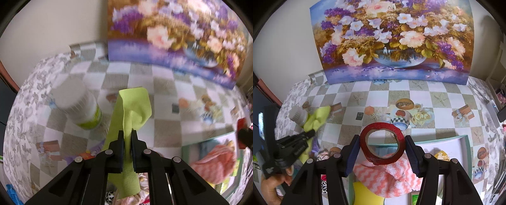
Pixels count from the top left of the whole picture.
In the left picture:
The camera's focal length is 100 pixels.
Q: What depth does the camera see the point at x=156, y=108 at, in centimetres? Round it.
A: Around 21 centimetres.
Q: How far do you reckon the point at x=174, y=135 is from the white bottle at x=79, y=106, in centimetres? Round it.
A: Around 19 centimetres.
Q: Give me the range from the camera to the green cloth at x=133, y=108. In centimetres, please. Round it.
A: Around 14 centimetres.
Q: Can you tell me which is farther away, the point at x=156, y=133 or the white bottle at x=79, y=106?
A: The point at x=156, y=133.
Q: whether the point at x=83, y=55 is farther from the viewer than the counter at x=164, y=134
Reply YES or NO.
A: YES.
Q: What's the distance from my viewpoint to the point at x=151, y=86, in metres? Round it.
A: Around 0.24 metres.
